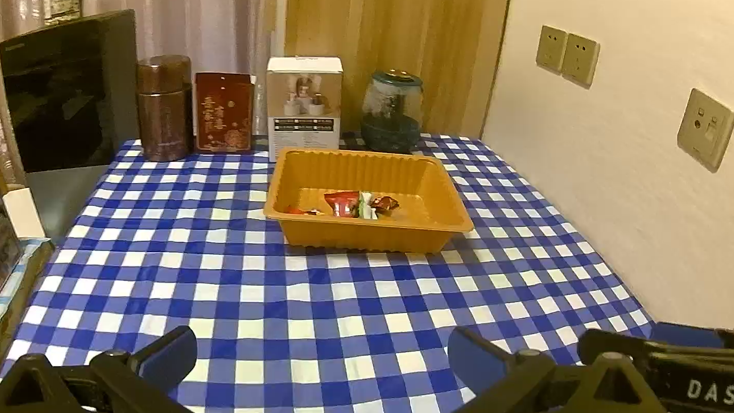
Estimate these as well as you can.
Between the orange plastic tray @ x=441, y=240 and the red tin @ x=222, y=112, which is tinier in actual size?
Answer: The red tin.
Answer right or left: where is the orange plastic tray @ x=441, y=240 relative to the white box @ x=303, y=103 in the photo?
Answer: Right.
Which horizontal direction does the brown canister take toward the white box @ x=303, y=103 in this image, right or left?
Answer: Right.
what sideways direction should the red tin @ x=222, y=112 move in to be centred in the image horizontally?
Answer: Right.
